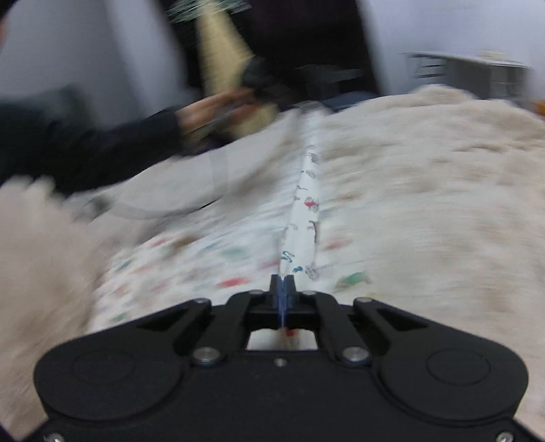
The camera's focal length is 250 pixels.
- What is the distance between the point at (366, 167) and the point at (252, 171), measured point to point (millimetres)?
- Around 351 mm.
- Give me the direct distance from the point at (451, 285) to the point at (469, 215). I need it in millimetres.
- Straight line: 115 mm.
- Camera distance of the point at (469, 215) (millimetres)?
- Approximately 256 mm.
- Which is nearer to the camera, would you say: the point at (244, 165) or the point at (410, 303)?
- The point at (410, 303), it seems.
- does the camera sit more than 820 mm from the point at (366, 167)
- no
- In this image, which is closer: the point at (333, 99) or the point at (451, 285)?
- The point at (451, 285), I think.
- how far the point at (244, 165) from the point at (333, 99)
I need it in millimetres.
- 1113 mm
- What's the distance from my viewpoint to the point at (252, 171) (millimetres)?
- Roughly 759 mm from the viewpoint.
